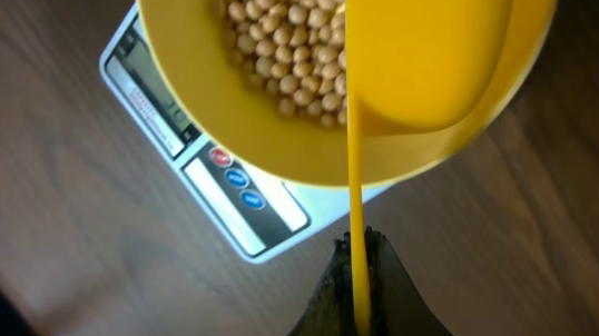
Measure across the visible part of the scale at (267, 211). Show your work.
Actual size: about 15.6 cm
Opposite edges: (102, 54), (308, 236)
Apparent size = sqrt((308 - 102)^2 + (236 - 54)^2) = 275 px
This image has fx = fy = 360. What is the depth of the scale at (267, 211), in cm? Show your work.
Distance from the camera = focal length * actual size / apparent size = 360 * 15.6 / 275 = 20.4 cm
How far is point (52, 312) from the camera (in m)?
0.30
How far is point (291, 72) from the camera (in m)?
0.17
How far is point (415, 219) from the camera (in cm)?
19.7
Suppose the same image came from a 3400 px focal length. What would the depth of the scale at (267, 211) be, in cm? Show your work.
Distance from the camera = focal length * actual size / apparent size = 3400 * 15.6 / 275 = 192.9 cm
